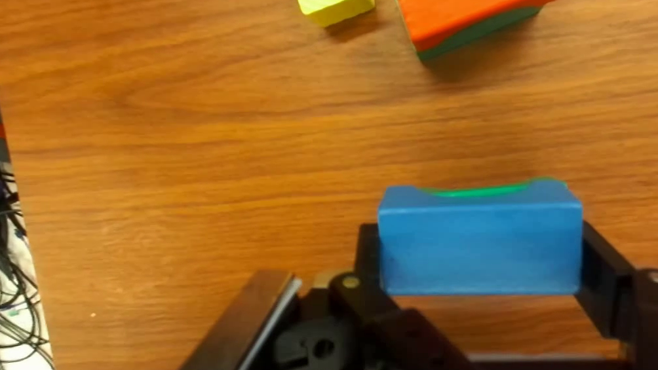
gripper opening for the blue block = 3.4 cm.
